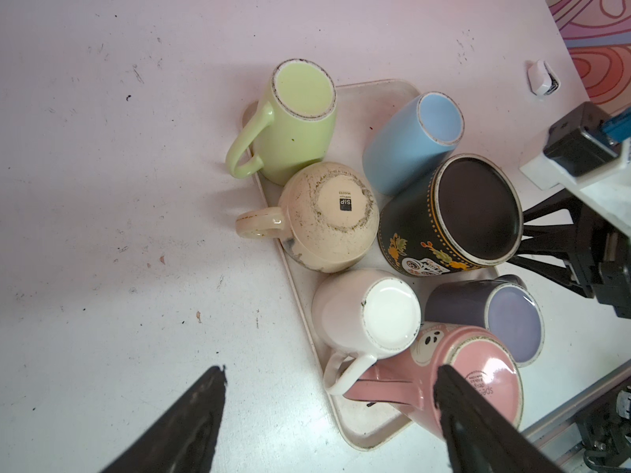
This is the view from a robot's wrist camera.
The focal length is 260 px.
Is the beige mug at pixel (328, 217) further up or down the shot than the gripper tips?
up
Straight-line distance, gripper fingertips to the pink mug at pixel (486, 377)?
174 millimeters
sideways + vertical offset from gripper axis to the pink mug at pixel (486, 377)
123 millimeters right, then 98 millimeters down
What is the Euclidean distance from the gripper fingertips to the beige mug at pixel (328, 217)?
142 millimeters
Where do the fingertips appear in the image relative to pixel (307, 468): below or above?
above
